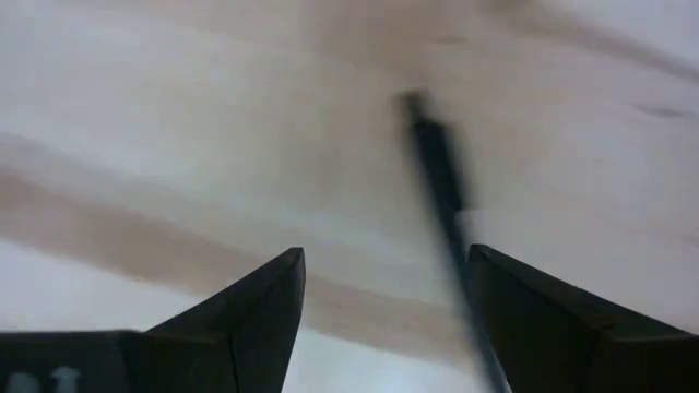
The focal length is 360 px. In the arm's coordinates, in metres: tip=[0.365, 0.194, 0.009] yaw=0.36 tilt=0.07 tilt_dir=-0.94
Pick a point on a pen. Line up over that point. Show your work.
Pen: pixel (438, 187)
Going straight down, the gripper lands at: (381, 238)
Error right in the image: about 0.016 m
Error up in the image: about 0.021 m
Image right, in the arm's axes = (cos(yaw), sin(yaw)) = (cos(0.36), sin(0.36)) = (0.936, 0.352)
Image up, in the arm's axes = (-sin(yaw), cos(yaw)) = (-0.352, 0.936)
Move = error right * image right + error up * image up = 0.016 * (0.936, 0.352) + 0.021 * (-0.352, 0.936) = (0.008, 0.025) m
Goal = tip + move = (0.365, 0.194) + (0.008, 0.025) = (0.373, 0.219) m
Distance to move = sqrt(0.008^2 + 0.025^2) = 0.026 m
Lined up already (within 0.02 m)? 0.026 >= 0.02, so no
